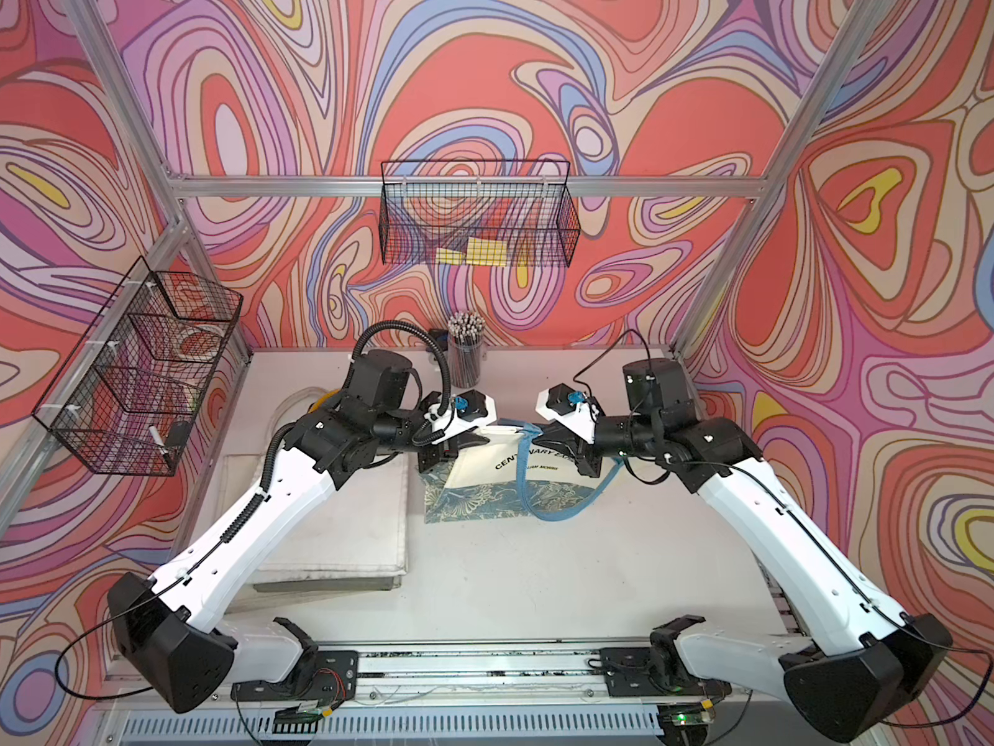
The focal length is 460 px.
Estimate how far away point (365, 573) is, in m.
0.81
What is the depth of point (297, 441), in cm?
50.0
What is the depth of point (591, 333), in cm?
125.0
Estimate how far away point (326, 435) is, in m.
0.50
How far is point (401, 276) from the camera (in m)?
1.10
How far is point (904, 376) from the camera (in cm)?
65.6
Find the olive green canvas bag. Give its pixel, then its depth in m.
(302, 584), 0.807 m
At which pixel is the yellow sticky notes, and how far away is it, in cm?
(479, 251), 93.3 cm
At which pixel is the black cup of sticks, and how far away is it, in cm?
(467, 329), 101.7 cm
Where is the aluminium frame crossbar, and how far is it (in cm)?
(225, 184), 91.0 cm
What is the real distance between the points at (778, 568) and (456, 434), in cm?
34.9
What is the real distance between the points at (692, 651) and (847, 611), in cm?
28.7
